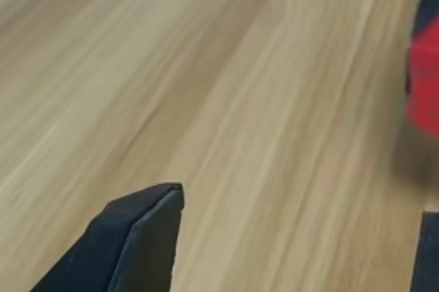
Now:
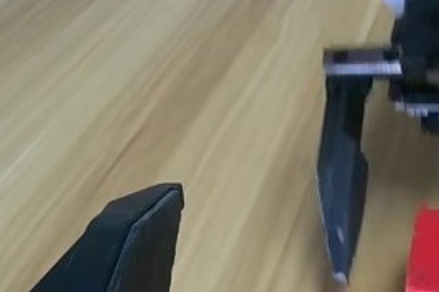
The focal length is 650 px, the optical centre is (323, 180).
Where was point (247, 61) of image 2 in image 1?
[254, 39]
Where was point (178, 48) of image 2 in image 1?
[187, 30]
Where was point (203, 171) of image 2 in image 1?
[218, 143]
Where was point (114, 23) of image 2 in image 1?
[123, 10]
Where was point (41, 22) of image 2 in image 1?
[53, 11]
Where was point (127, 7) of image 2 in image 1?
out of view
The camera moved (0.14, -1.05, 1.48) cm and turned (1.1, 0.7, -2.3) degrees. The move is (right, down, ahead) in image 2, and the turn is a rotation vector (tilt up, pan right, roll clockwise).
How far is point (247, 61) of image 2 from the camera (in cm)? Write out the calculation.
In image 1: (254, 39)
Lens distortion: small
Corrected for the turn = (254, 39) rotated by (-1.1, -0.7, 2.3) degrees = (252, 49)
Shift in y = 49 - 61 = -12 px
Pixels from centre = 49 - 180 = -131 px
Depth = (focal length · move down - pixels from centre · move ahead) / shift = (650 · (-1.05) - (-131) · 1.48) / (-12) = (-682.5 - (-193.88)) / (-12) = -488.62 / (-12) = 40.7 cm
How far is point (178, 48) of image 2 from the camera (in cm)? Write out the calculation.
In image 1: (187, 30)
Lens distortion: small
Corrected for the turn = (187, 30) rotated by (-1.1, -0.7, 2.3) degrees = (185, 37)
Shift in y = 37 - 48 = -11 px
Pixels from centre = 37 - 180 = -143 px
Depth = (focal length · move down - pixels from centre · move ahead) / shift = (650 · (-1.05) - (-143) · 1.48) / (-11) = (-682.5 - (-211.64)) / (-11) = -470.86 / (-11) = 42.8 cm
